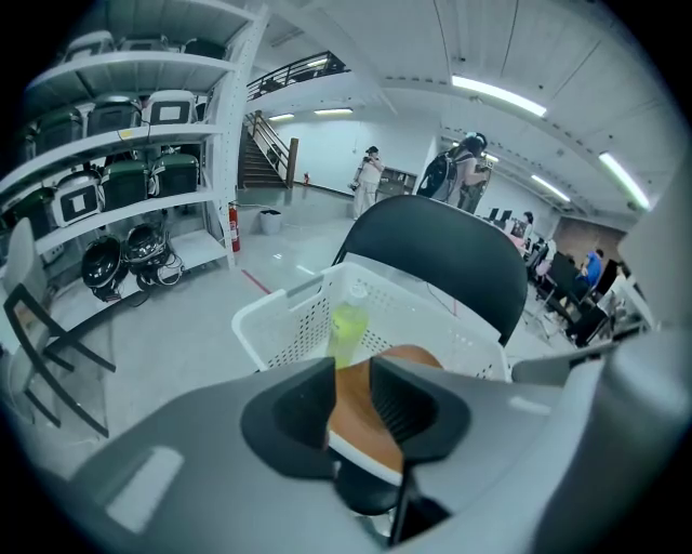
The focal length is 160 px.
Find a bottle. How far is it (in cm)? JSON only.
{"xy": [349, 318], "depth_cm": 25.3}
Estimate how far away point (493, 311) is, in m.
0.271
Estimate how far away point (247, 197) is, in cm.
238.4
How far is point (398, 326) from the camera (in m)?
0.324
